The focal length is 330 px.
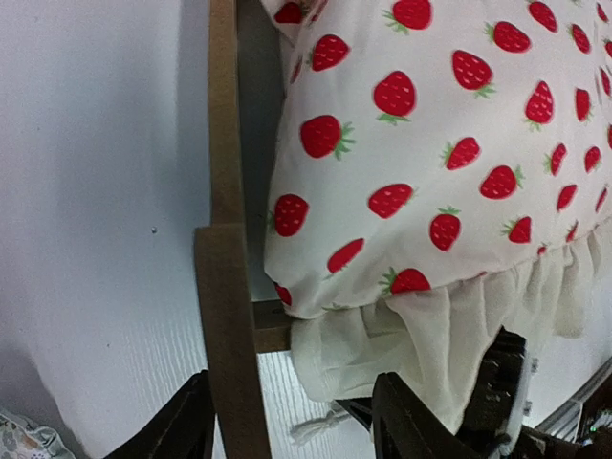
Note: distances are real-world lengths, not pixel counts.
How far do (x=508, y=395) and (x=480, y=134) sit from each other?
10.3 cm

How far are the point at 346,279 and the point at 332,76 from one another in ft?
0.249

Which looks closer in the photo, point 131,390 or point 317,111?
point 317,111

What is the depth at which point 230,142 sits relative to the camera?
0.383 ft

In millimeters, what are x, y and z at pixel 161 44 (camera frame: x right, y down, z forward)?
(-105, -139, 212)

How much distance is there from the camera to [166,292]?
0.209 m

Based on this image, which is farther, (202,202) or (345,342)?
(202,202)

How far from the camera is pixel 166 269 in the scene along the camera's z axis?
0.210 metres

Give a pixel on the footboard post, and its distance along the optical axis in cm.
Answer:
(228, 335), 6.9 cm

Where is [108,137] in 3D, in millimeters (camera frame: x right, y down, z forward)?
(-135, -62, 202)

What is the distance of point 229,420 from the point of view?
69 millimetres

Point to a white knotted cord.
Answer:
(325,426)

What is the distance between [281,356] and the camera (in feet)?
0.740

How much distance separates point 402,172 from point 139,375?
21.9 centimetres

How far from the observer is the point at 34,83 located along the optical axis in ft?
0.609

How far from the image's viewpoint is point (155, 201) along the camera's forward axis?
0.688ft

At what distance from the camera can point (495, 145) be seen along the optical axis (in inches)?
4.14

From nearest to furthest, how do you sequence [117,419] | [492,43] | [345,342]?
[492,43], [345,342], [117,419]

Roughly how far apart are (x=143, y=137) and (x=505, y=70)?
218 mm
